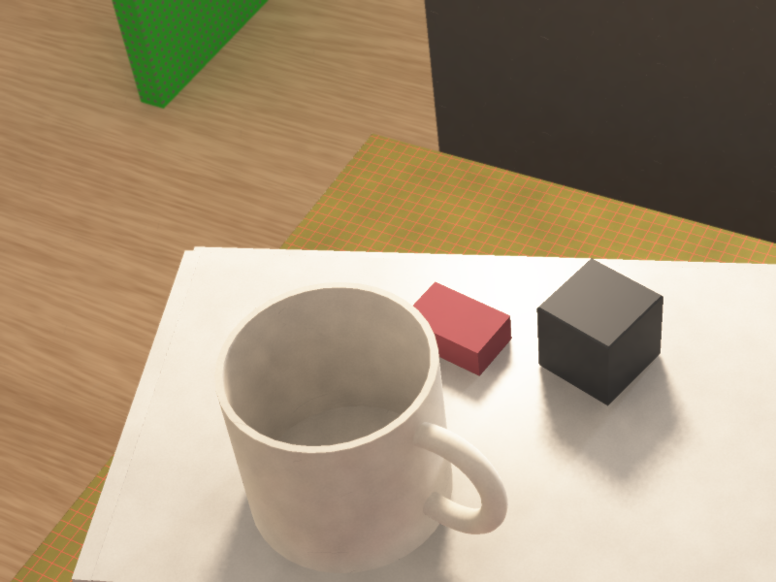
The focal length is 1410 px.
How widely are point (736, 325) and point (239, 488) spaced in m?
0.234

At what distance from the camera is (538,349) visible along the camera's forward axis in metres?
0.624

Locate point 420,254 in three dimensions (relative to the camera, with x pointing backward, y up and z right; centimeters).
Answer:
(-69.0, 1.8, 1.6)

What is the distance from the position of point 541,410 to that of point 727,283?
0.114m

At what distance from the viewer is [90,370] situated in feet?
8.110

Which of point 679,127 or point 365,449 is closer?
point 365,449

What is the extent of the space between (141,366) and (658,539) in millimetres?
1978

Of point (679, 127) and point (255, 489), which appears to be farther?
point (679, 127)

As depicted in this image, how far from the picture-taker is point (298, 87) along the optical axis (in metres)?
2.976

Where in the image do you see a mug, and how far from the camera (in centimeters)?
[341, 394], 61.6 centimeters

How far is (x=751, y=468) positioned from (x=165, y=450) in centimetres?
25.1

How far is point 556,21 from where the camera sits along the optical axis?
4.923 feet

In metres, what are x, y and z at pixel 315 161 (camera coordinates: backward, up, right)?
(-2.803, 0.257, -0.144)

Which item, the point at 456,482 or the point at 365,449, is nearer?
the point at 365,449

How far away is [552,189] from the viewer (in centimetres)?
143.4

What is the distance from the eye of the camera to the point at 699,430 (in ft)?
1.964

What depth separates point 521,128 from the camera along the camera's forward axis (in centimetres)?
163.4

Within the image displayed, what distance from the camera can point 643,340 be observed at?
609mm
